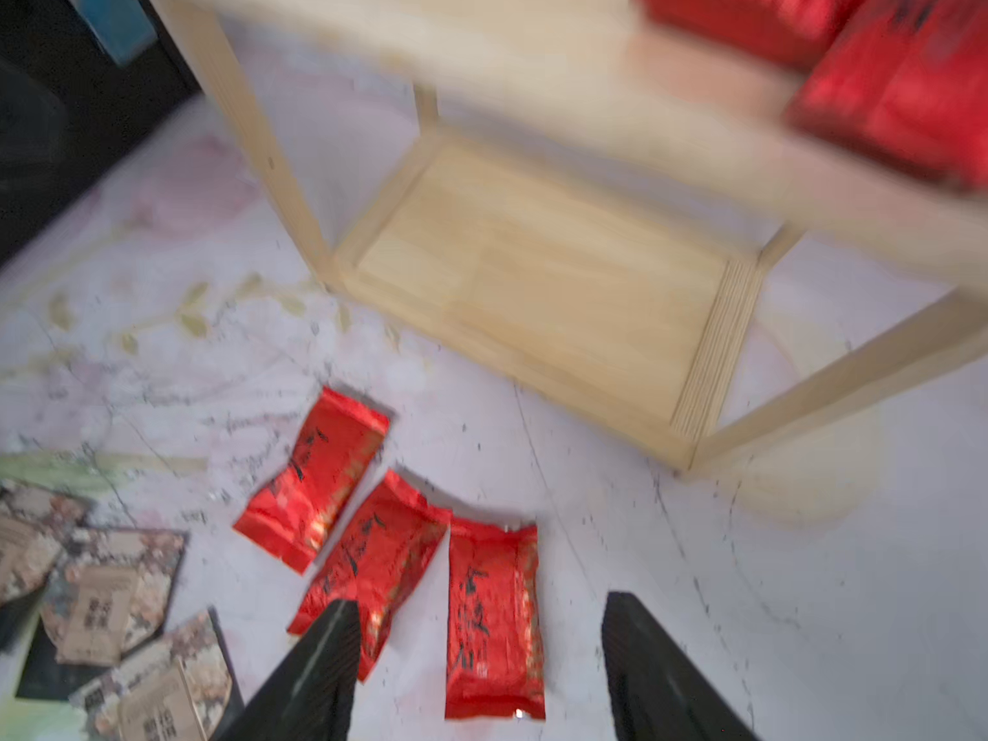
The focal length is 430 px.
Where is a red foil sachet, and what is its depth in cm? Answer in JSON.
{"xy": [373, 569], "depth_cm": 24.9}
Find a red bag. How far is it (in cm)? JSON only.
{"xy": [955, 84], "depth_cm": 9.1}
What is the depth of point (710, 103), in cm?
12.5
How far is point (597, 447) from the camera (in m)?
0.304
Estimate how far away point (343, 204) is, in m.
0.390
